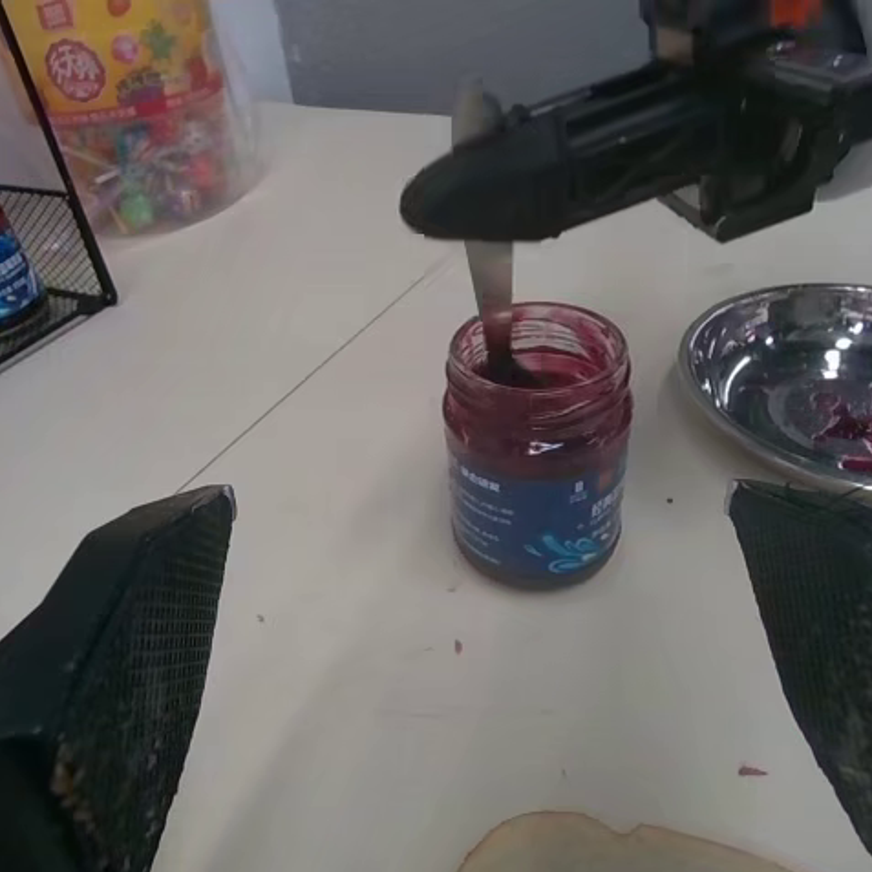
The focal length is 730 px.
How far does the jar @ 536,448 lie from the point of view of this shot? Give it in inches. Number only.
7.7
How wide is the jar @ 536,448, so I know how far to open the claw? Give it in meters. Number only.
0.051
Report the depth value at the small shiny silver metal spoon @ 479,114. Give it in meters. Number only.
0.172
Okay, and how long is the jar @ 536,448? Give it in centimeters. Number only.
8.7
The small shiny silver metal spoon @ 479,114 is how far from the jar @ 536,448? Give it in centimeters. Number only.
8.5
